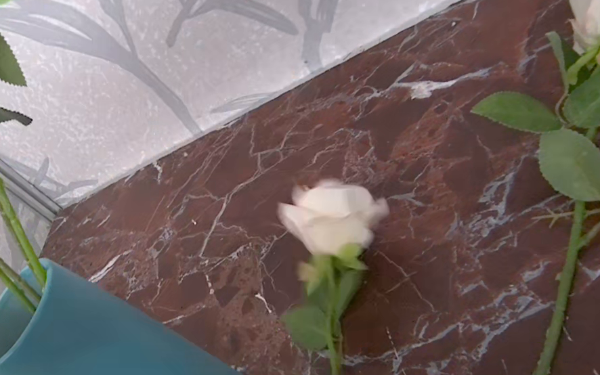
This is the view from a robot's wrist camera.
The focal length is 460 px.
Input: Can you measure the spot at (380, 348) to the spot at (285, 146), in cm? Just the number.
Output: 25.7
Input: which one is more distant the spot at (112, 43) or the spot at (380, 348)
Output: spot at (112, 43)
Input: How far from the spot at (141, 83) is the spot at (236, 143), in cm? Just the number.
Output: 18.3
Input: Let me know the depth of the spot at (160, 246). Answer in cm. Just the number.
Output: 58.2
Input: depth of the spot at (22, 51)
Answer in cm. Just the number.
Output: 61.0
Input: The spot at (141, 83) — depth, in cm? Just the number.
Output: 66.2
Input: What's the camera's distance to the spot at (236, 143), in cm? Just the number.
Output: 62.0
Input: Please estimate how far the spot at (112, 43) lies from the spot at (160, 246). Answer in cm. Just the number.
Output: 28.2
